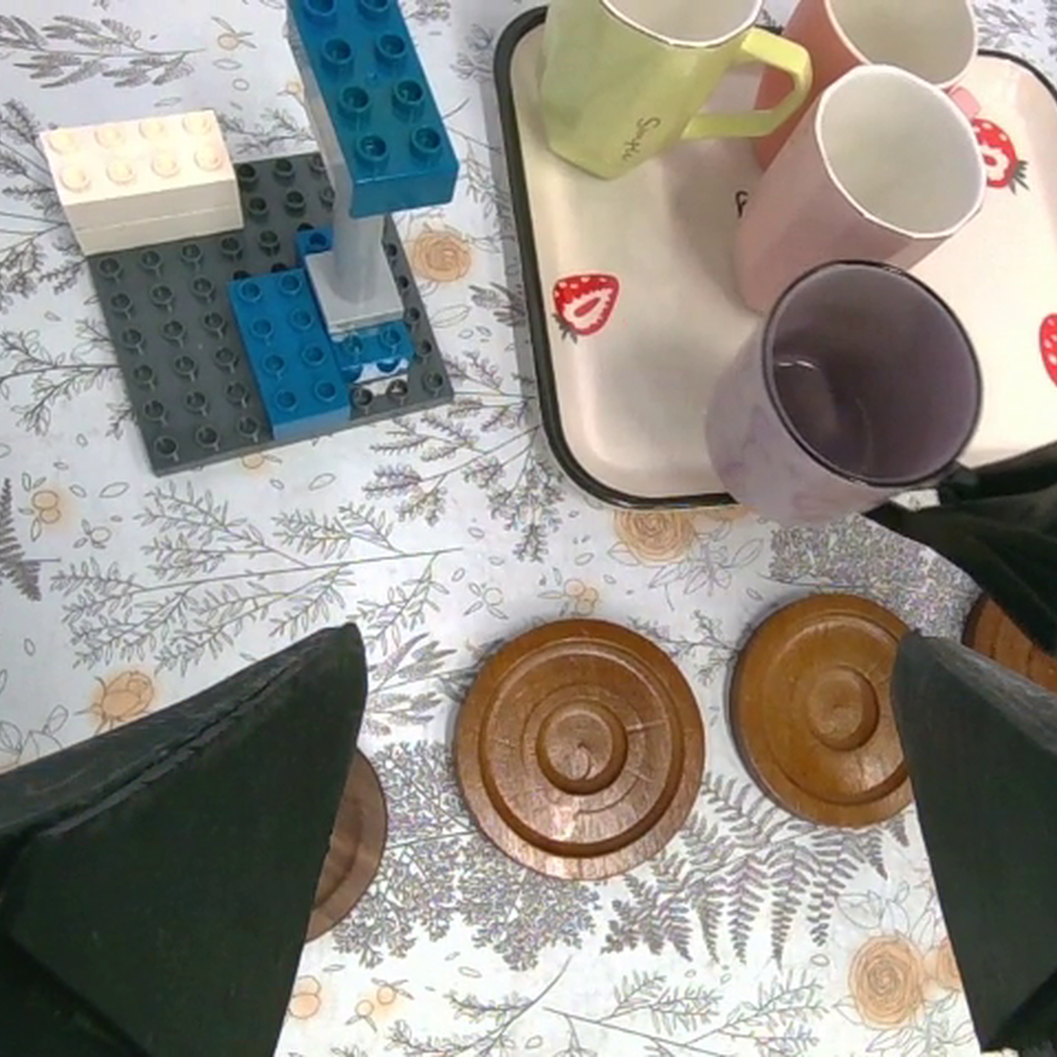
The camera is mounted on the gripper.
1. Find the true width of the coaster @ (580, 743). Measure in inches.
About 4.2 in.
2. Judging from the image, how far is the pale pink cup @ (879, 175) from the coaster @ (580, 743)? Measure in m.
About 0.294 m.
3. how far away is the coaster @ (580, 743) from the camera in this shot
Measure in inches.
About 16.1 in.
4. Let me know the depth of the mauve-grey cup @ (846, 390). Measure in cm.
About 40.8 cm.
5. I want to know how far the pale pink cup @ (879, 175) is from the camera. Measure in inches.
About 17.3 in.
